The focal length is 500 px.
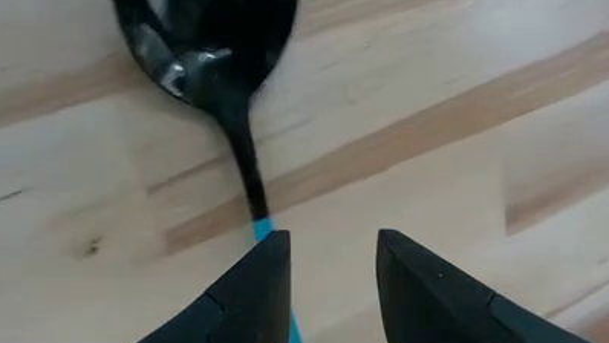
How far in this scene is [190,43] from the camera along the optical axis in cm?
11.1

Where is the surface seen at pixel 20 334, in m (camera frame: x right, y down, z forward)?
(-0.069, 0.040, 0.118)

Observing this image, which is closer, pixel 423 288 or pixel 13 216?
pixel 423 288

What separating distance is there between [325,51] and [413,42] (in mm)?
29

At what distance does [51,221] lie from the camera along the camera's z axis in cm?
11.4

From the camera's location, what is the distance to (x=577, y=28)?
0.170 m

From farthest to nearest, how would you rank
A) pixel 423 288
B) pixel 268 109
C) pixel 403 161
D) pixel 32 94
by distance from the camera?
pixel 403 161, pixel 268 109, pixel 32 94, pixel 423 288

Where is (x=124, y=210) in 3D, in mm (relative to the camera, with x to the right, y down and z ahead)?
(-44, 10, 121)

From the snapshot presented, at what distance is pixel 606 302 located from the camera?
220mm

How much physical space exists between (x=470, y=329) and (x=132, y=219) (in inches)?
3.42

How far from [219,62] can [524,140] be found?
0.112 meters

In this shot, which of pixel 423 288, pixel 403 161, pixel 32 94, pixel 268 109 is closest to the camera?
pixel 423 288

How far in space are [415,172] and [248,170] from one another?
0.056 meters

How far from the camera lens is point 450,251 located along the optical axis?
0.172 metres

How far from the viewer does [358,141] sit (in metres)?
0.144

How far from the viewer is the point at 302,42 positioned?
129 mm

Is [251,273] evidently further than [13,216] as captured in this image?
No

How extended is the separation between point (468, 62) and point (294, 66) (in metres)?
0.059

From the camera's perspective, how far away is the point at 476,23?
0.495 ft

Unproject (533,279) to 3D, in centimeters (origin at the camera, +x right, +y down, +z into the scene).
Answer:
(8.9, 4.2, 19.5)

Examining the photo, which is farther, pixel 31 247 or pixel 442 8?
pixel 442 8

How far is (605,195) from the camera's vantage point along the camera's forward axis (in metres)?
0.200
